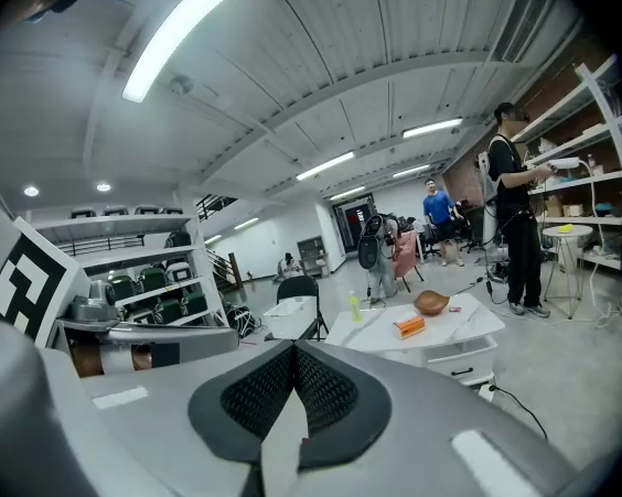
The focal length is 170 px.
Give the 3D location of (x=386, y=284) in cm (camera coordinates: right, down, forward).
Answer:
(109.9, 51.6, 229.9)

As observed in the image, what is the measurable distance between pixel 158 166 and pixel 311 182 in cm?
386.0

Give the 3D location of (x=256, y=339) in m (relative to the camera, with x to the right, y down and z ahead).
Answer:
(-0.719, 1.232, 1.979)

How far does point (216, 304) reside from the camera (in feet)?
7.080

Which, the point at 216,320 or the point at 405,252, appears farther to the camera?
the point at 405,252

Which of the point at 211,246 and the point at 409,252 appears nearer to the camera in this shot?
the point at 409,252

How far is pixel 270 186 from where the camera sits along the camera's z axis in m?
4.278

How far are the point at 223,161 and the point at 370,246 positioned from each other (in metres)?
2.596

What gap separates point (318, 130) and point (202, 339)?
3.223 meters

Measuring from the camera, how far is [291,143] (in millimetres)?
2732

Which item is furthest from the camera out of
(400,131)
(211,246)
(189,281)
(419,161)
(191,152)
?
(211,246)

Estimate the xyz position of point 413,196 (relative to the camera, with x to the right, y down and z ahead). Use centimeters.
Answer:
(364.3, -185.7, 543.5)

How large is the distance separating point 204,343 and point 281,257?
5.248m

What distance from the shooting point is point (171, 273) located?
1538 millimetres

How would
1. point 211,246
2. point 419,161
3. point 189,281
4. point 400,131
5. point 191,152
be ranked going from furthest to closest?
point 211,246, point 419,161, point 400,131, point 191,152, point 189,281

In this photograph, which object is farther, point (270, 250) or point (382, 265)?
point (270, 250)

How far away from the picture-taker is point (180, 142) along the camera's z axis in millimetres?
1715

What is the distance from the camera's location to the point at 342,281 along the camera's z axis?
3942mm

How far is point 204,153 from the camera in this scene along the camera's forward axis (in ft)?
7.047

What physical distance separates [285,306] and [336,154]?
3485 millimetres

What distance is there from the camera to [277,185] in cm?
430.9

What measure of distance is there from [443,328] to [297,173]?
408.6cm

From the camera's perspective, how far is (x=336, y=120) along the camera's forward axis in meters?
2.390
